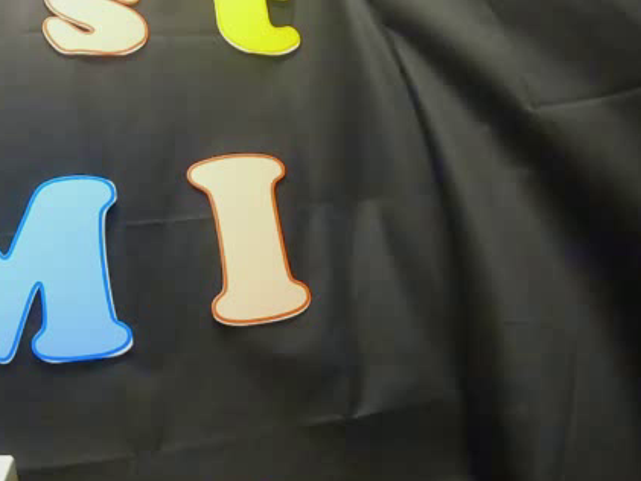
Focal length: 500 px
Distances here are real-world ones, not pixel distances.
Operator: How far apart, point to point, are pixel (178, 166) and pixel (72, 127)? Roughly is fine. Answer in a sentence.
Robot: A straight line from pixel (178, 166) to pixel (72, 127) would be 18 cm long.
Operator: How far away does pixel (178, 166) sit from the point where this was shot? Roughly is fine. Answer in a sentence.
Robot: Pixel (178, 166) sits 73 cm from the camera.
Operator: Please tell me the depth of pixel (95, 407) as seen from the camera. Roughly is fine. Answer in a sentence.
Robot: The scene depth at pixel (95, 407) is 59 cm.
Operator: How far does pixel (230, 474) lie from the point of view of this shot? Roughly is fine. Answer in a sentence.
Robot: From where the picture was taken, pixel (230, 474) is about 65 cm away.
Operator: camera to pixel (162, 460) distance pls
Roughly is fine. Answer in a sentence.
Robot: The range from the camera to pixel (162, 460) is 60 cm.
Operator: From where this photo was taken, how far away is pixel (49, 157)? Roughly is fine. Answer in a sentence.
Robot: Pixel (49, 157) has a depth from the camera of 63 cm.
